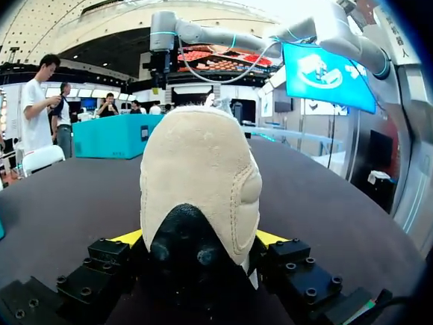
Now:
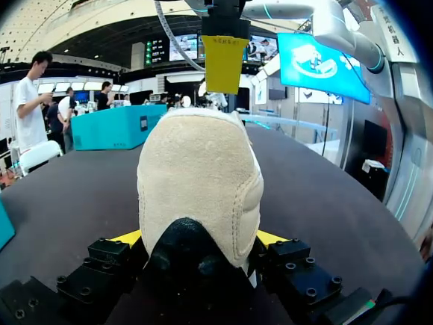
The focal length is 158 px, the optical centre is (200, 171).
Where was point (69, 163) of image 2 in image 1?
[69, 168]
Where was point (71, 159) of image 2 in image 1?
[70, 165]
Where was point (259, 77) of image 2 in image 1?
[265, 89]
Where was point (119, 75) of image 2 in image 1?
[126, 84]
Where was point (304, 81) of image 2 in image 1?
[310, 92]
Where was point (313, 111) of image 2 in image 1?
[318, 123]
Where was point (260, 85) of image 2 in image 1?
[266, 97]
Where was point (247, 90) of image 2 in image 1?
[253, 102]
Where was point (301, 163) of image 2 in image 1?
[306, 175]
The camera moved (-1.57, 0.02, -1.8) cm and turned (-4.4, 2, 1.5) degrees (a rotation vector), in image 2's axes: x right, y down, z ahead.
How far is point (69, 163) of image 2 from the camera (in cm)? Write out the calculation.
Same point in image 1: (69, 168)
Lens distortion: too large to triangulate
Depth: about 36.2 cm
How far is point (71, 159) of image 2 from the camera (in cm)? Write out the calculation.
Same point in image 1: (70, 165)
Lens distortion: too large to triangulate
Depth: about 39.4 cm
